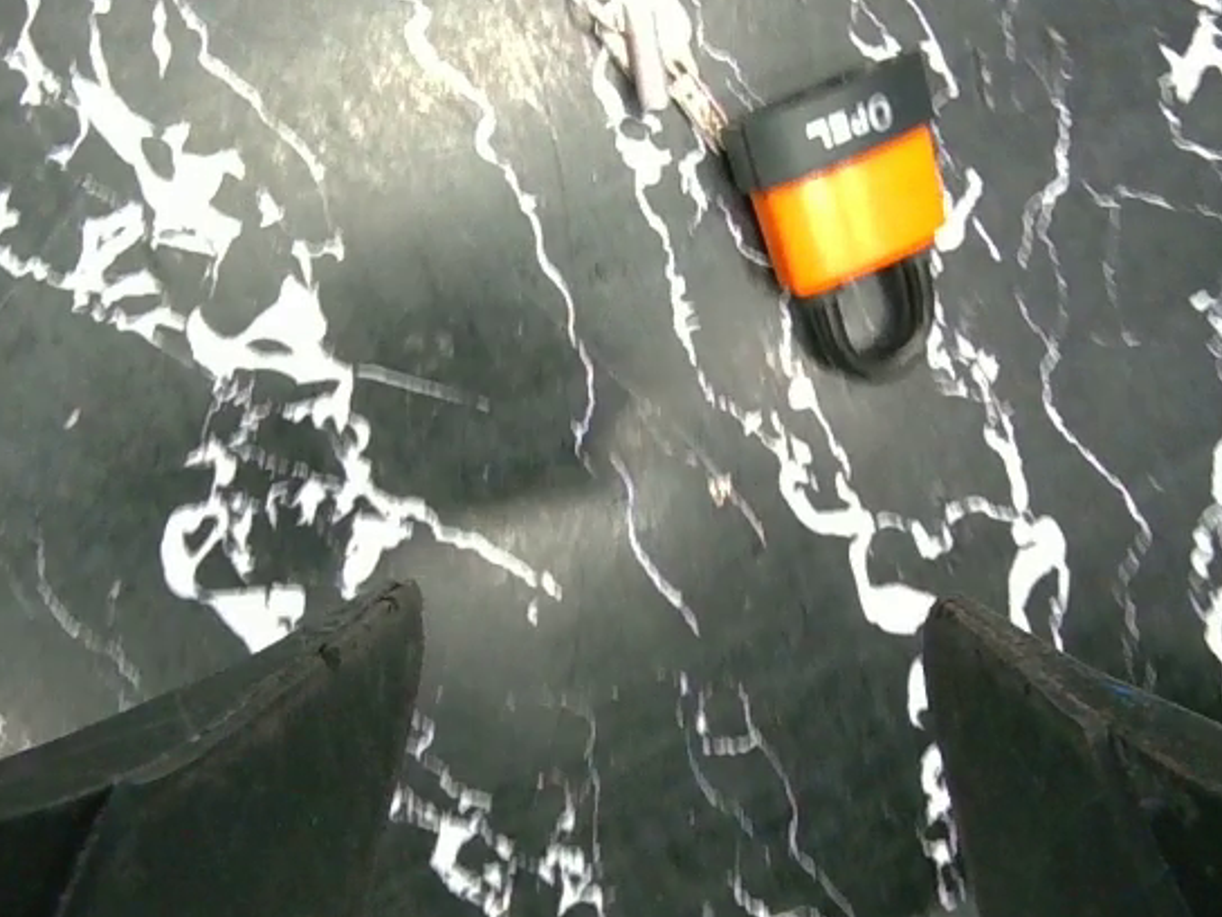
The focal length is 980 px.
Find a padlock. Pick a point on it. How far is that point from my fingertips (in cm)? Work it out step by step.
Where the fingertips would meet: at (667, 612), depth ≈ 14.9 cm
Padlock: at (830, 151), depth ≈ 21.0 cm
Ahead = object depth - fingertip depth = 21.0 - 14.9 = 6.1 cm
Right of the fingertips ≈ 3.4 cm
Down from the fingertips ≈ -9.2 cm
Distance = √(ahead² + right² + down²) = √(6.1² + 3.4² + (-9.2)²) = 11.6 cm
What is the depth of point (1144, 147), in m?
0.258
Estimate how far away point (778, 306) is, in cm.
24.1
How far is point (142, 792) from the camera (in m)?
0.074
